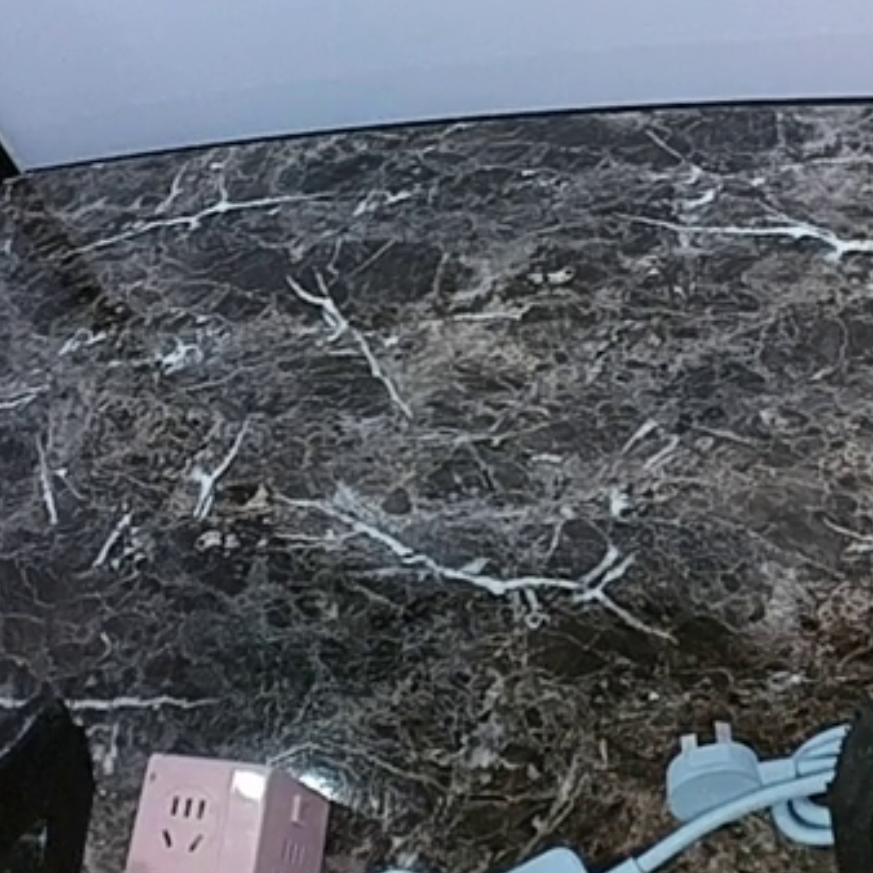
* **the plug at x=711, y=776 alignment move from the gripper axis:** Right: 9.1 cm, then down: 18.9 cm.
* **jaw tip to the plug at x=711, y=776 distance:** 24.4 cm.
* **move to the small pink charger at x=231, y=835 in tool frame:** Left: 8.9 cm, then down: 21.6 cm, then forward: 11.4 cm.
